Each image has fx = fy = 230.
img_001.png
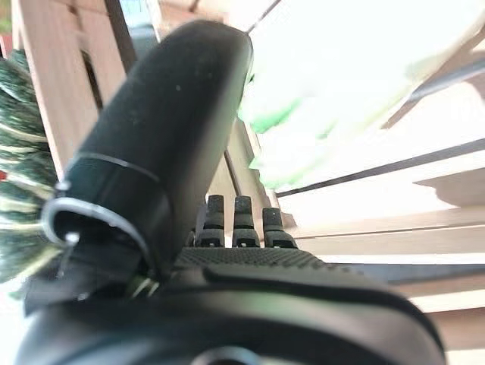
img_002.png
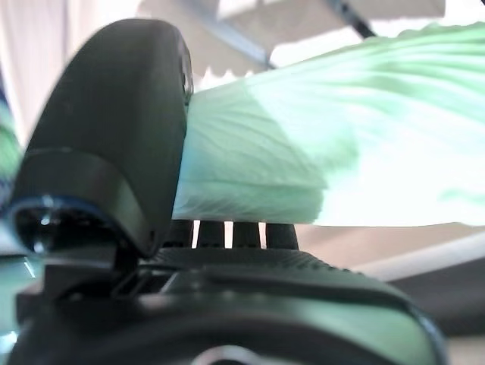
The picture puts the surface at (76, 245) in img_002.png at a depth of 5.0 cm.
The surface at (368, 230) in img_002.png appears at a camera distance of 25.9 cm.
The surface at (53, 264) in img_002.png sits 4.9 cm from the camera.
